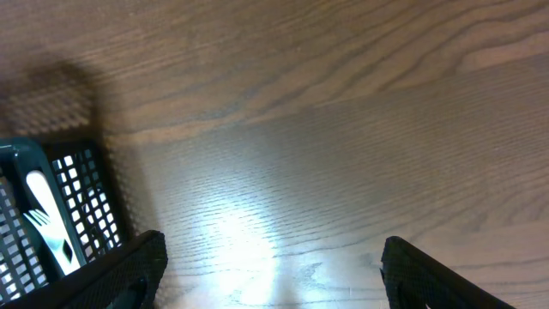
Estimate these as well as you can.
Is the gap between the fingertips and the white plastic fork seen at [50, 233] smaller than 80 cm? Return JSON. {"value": true}
